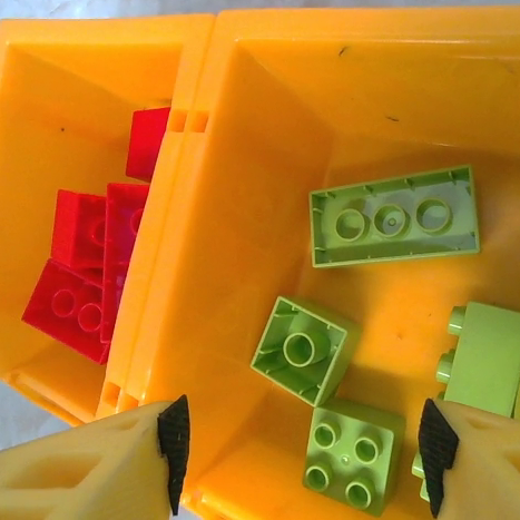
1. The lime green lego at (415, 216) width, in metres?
0.031 m.
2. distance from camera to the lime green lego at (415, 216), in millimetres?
162 mm.
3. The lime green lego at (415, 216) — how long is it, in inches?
2.4 in.
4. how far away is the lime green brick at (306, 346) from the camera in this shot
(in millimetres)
175 mm.
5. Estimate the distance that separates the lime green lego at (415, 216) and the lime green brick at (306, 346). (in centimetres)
6.6 cm.
